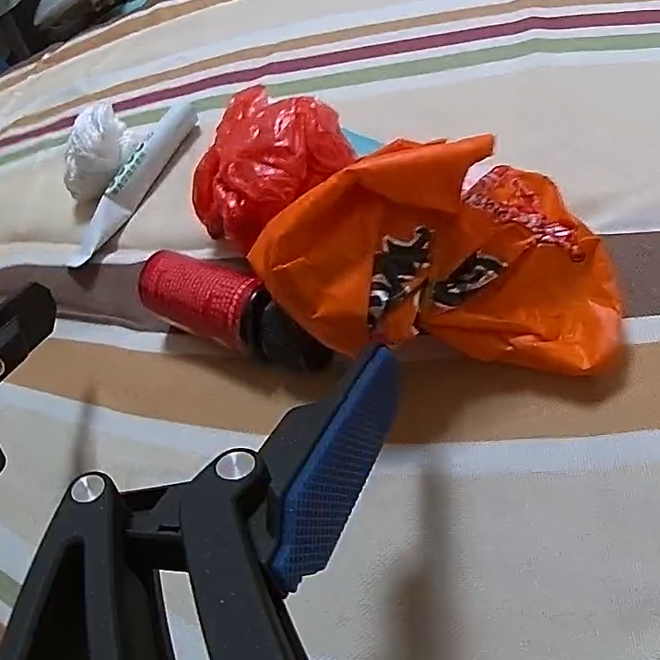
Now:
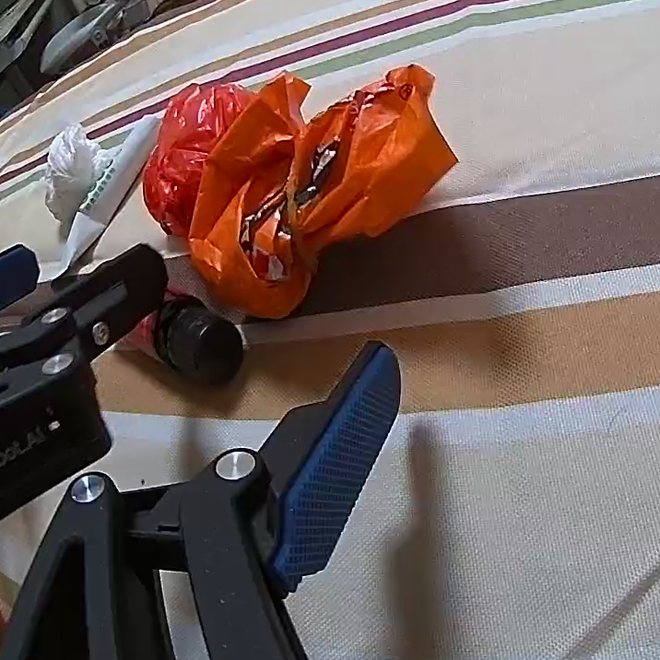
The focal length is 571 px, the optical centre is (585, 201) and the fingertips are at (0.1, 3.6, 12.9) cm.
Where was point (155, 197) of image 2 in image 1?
[207, 202]
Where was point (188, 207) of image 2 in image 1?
[254, 220]
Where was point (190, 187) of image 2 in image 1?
[260, 203]
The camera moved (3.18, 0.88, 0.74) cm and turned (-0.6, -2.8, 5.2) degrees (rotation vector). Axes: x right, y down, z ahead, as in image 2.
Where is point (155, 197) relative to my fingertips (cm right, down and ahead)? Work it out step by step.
Match in image 1: (207, 202)
Lens distortion: too large to triangulate
Depth ≈ 14.3 cm
Right of the camera ≈ -13.7 cm
Down from the camera ≈ -0.1 cm
From the fingertips = (right, down, depth) − fingertips = (-13.7, -0.1, 14.3) − (0.1, 3.6, 12.9) = (-13.8, -3.7, 1.4) cm
Between the fingers? no
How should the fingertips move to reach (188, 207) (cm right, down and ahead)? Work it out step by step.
Match in image 1: (254, 220)
Lens distortion: too large to triangulate
Depth ≈ 14.0 cm
Right of the camera ≈ -11.9 cm
Down from the camera ≈ 0.2 cm
From the fingertips = (right, down, depth) − fingertips = (-11.9, 0.2, 14.0) − (0.1, 3.6, 12.9) = (-12.0, -3.4, 1.1) cm
Between the fingers? no
